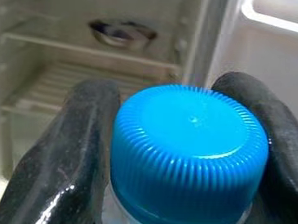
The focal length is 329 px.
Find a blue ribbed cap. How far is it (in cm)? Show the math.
Location: (190, 159)
Edge pixels: (111, 149), (262, 174)
Apparent span = √((262 - 111)² + (174 - 149)²) = 153 px
Actual span ≈ 3.0 cm
Distance = focal length × actual span / apparent span = 329 × 3.0 / 153 = 6.5 cm
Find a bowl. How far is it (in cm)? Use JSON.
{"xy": [122, 32], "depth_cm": 77.5}
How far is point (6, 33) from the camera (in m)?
0.724
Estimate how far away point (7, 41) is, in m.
0.751
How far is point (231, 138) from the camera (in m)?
0.064
